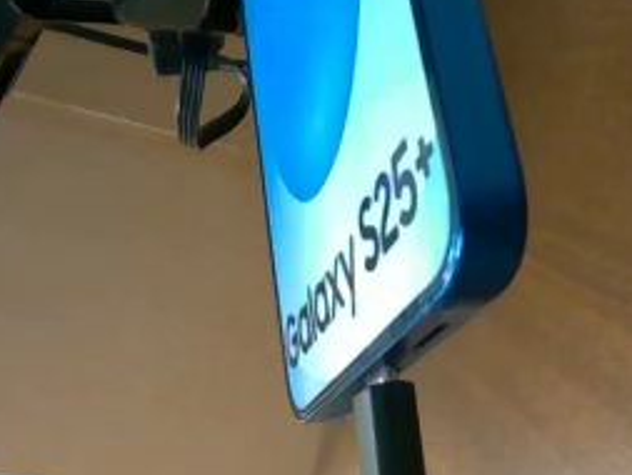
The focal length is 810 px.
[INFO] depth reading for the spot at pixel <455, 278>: 7.4 cm
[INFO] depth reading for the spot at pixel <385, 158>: 8.9 cm
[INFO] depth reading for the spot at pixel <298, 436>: 93.5 cm
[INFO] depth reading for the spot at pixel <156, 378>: 89.2 cm
